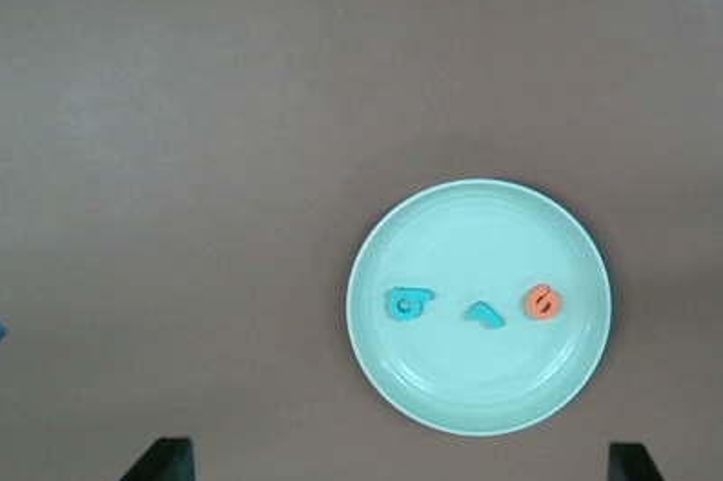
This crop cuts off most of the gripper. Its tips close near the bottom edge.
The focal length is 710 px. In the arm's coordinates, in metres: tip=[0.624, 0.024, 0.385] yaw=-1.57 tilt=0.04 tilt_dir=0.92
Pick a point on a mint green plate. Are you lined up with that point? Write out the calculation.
Mint green plate: pixel (472, 243)
Spot straight below the gripper: (453, 234)
Offset right in the picture ≈ 0.015 m
Offset up in the picture ≈ -0.007 m
Picture right, in the arm's axes = (cos(yaw), sin(yaw)) = (cos(-1.57), sin(-1.57)) = (0.001, -1.000)
Picture up, in the arm's axes = (-sin(yaw), cos(yaw)) = (1.000, 0.001)
Move = offset right * picture right + offset up * picture up = 0.015 * (0.001, -1.000) + (-0.007) * (1.000, 0.001) = (-0.007, -0.015) m
Goal = tip + move = (0.624, 0.024) + (-0.007, -0.015) = (0.617, 0.009) m
Distance to move = sqrt((-0.007)^2 + (-0.015)^2) = 0.017 m
Lined up (within 0.02 m)? 0.017 < 0.02, so yes
